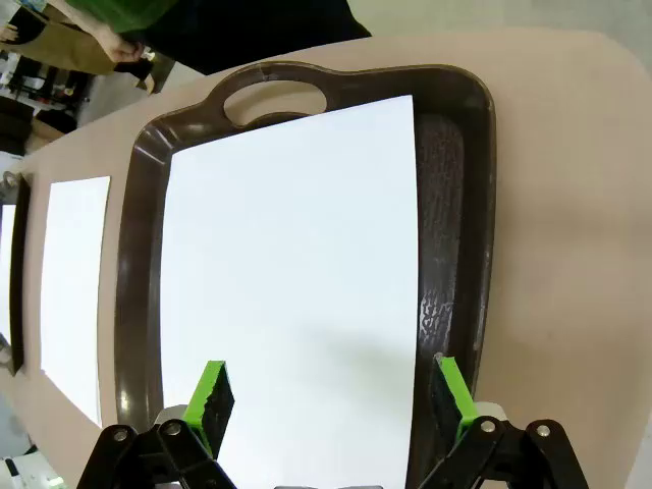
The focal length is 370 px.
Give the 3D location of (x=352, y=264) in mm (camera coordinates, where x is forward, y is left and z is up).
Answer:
(206, -14, -4)

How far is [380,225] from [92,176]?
14.64 inches

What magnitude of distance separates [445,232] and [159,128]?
0.802 feet

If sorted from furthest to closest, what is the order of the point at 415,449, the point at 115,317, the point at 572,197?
the point at 115,317, the point at 415,449, the point at 572,197

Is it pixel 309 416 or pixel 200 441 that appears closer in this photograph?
pixel 200 441

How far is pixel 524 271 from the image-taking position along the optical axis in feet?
0.55

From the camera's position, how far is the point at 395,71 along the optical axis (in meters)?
0.18

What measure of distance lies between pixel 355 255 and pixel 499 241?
7.9cm

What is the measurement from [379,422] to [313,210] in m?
0.13

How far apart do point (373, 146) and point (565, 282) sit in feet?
0.42

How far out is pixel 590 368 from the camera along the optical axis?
0.478 feet

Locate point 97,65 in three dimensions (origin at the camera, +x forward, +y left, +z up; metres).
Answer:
(1.508, 1.236, 1.029)

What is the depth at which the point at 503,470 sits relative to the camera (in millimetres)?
88

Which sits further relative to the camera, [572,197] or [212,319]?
[212,319]

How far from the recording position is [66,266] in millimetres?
400

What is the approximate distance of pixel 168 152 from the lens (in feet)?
0.95

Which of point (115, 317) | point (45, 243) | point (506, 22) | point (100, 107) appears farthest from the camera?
point (100, 107)

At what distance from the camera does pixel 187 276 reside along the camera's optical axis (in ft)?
0.89

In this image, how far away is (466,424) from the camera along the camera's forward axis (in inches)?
3.97

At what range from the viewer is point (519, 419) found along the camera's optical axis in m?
0.16

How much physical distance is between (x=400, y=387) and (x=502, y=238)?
3.76 inches

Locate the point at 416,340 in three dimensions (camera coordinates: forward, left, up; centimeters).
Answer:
(18.6, -4.6, -4.4)

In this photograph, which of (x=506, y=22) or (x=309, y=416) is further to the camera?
(x=506, y=22)
